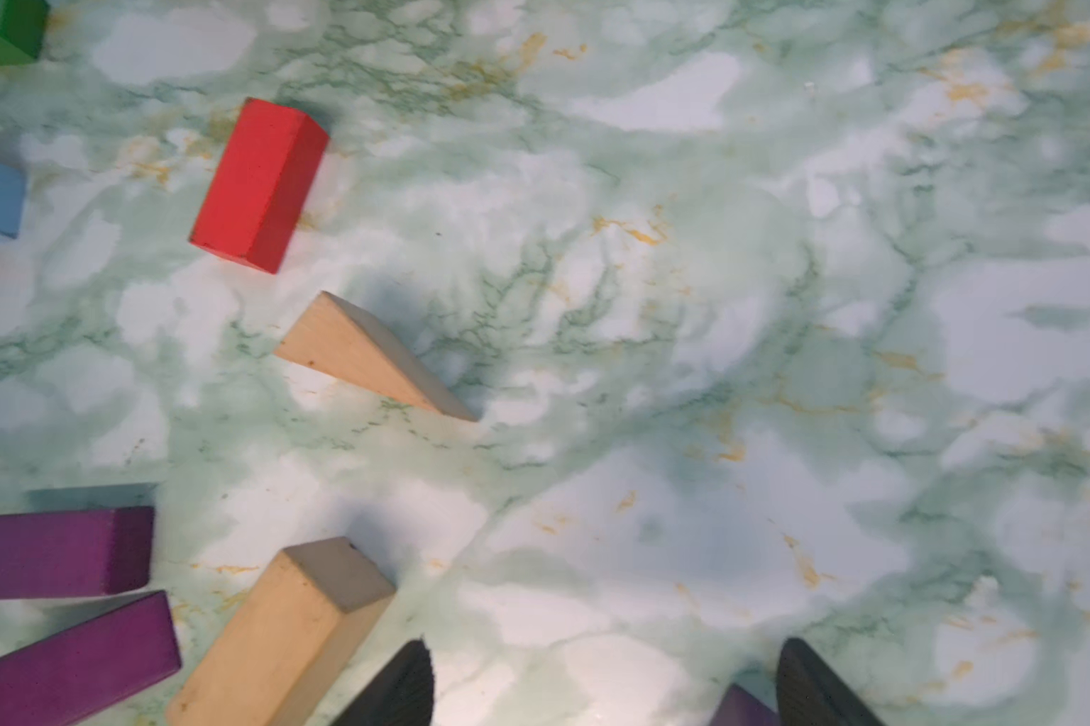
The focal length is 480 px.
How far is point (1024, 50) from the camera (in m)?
0.172
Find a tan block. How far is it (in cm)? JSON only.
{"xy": [321, 595], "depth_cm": 14.2}
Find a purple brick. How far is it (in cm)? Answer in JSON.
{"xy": [51, 683], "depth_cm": 16.5}
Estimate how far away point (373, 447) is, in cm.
17.8
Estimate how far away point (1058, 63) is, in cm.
17.0
